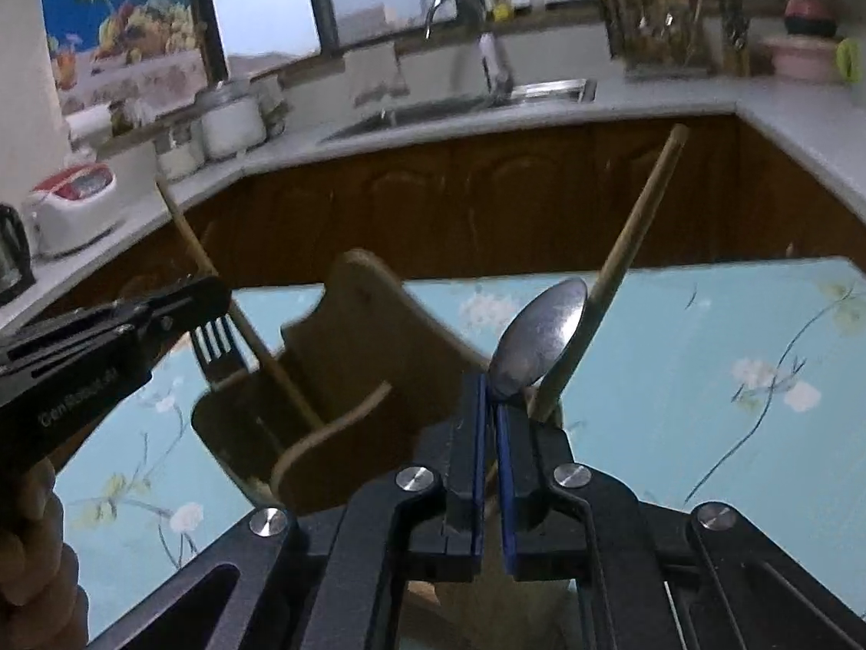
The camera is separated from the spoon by 11.0 cm.
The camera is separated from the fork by 18.6 cm.
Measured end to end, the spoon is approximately 3.5 cm.
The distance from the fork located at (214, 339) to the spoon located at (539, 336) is 15.4 cm.
